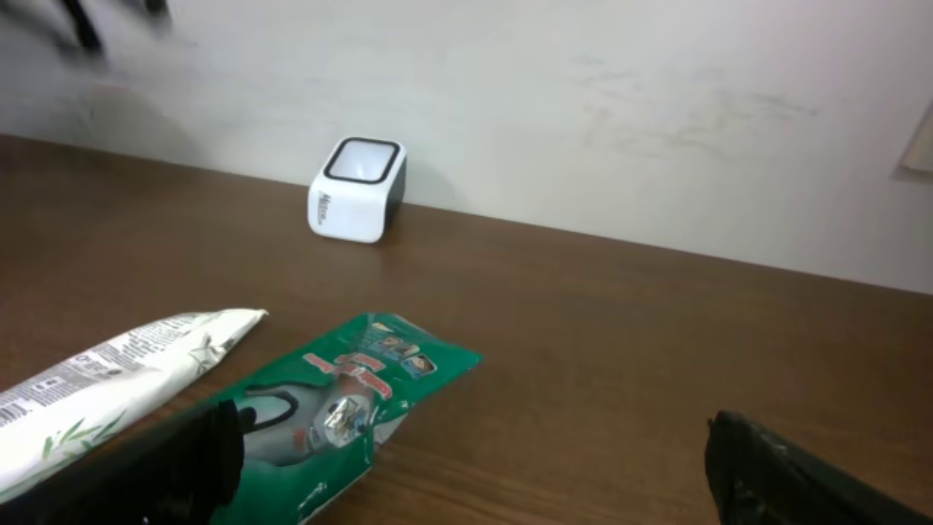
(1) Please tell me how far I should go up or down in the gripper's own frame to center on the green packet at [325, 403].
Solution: 129 mm down
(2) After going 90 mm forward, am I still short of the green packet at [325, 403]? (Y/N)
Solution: Y
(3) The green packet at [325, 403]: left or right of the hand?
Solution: left
